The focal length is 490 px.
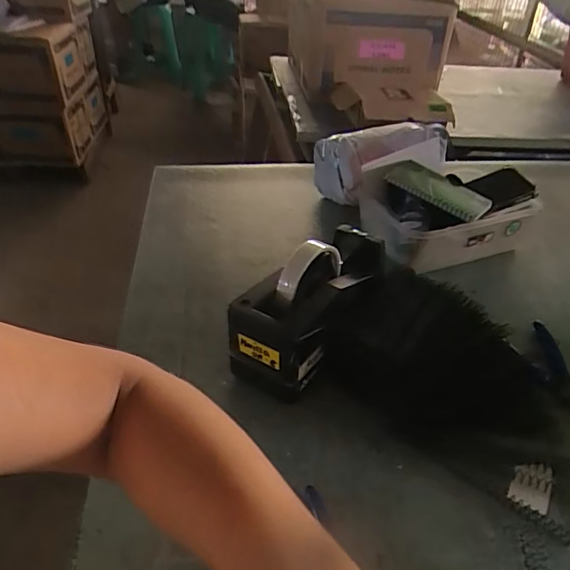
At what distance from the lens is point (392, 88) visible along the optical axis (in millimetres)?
1753

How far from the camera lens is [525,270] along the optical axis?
68.9 cm

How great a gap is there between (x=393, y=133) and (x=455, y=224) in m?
0.27

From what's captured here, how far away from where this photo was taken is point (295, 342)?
41.4cm

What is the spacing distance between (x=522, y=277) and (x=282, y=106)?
1.40 m

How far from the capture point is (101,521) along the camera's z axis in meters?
0.37

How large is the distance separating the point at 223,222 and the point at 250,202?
0.281 ft

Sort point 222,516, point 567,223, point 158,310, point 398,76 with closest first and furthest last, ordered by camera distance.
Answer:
point 222,516 → point 158,310 → point 567,223 → point 398,76

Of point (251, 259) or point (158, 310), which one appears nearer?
point (158, 310)

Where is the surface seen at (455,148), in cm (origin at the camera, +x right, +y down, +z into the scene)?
(56.1, -44.9, 160.8)

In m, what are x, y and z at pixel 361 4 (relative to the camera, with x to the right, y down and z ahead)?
(0.285, -1.036, 1.838)

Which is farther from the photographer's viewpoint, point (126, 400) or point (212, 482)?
point (126, 400)

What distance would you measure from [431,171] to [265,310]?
0.43m

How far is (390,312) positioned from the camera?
0.47 meters

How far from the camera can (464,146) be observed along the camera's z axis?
5.293ft

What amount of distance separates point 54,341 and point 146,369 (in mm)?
52

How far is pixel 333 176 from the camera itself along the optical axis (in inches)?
31.70

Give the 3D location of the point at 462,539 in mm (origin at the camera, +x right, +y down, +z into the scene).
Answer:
(137, 196, 364)

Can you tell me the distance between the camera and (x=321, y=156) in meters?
0.81

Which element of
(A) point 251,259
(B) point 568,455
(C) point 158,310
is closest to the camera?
(B) point 568,455

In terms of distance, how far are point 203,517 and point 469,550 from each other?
243mm

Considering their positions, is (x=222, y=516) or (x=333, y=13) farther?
(x=333, y=13)

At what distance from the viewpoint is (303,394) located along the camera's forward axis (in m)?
0.45
